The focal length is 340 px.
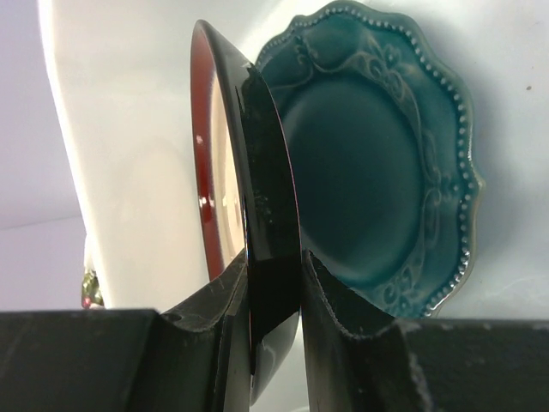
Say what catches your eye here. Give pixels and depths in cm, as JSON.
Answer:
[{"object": "red-rimmed plate", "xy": [210, 154], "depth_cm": 24.5}, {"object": "plastic bin", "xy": [129, 129], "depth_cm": 26.9}]

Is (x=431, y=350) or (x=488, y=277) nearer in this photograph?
(x=431, y=350)

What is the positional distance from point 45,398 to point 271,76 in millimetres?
233

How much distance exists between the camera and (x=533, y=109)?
0.437ft

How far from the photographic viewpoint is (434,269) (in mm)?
163

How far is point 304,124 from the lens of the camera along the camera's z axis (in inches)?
9.13

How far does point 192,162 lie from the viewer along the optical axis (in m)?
0.293

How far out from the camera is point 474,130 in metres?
0.152

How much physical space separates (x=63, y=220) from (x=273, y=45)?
0.866 metres

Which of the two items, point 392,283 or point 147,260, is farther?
point 147,260

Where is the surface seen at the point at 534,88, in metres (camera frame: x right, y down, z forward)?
(0.100, -0.048, 0.131)

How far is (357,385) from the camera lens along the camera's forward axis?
0.153ft

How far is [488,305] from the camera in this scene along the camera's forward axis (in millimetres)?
163

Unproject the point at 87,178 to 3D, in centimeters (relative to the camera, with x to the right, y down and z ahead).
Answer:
(-14.7, -2.5, 25.4)

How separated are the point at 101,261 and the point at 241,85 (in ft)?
0.666

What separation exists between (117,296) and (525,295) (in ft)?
0.852

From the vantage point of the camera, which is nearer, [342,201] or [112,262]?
[342,201]

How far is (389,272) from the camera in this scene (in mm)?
194
